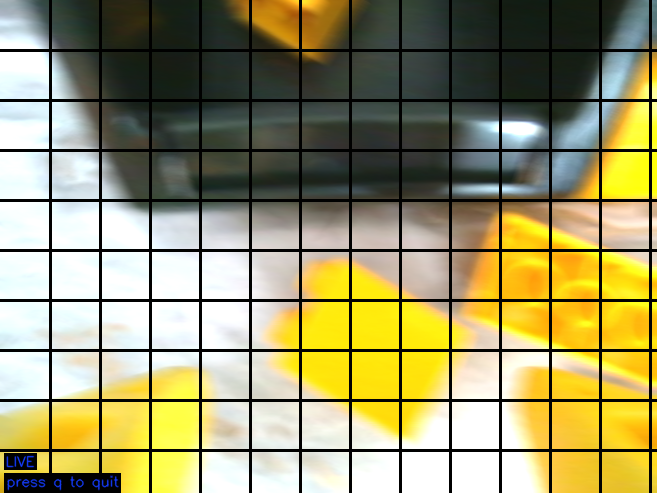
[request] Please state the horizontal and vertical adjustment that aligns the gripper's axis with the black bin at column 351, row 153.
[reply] left: 0.3 centimetres, up: 4.3 centimetres
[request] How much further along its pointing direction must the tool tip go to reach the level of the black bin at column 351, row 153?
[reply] 3.6 centimetres
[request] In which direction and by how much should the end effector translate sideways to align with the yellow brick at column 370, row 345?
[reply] right: 0.2 centimetres
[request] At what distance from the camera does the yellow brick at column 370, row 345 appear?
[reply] 10.8 centimetres
